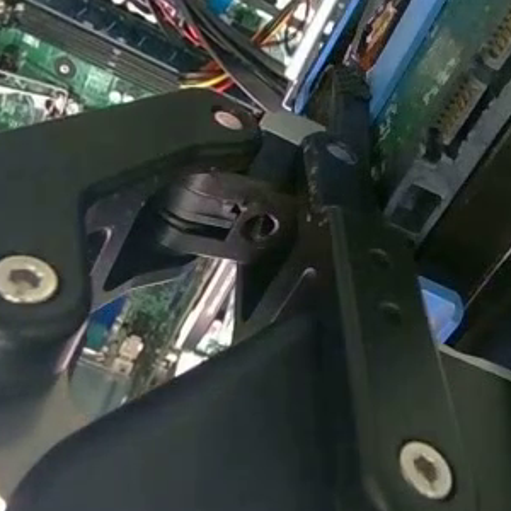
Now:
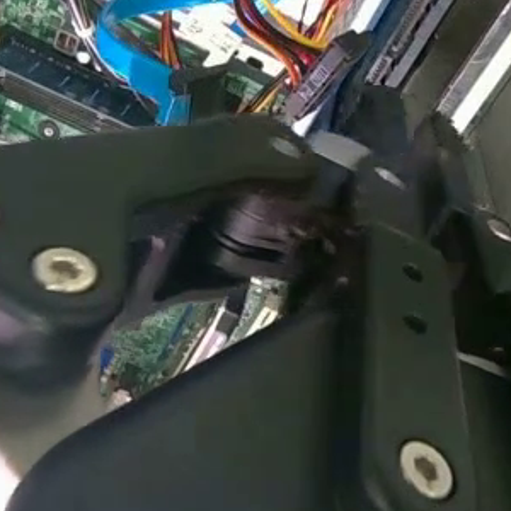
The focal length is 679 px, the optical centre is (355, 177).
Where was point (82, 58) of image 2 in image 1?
out of view
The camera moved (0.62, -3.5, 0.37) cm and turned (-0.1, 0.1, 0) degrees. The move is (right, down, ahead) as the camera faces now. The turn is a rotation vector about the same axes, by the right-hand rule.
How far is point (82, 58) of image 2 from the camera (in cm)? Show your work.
Same point in image 1: out of view, so can't triangulate
Depth ≈ 32.8 cm
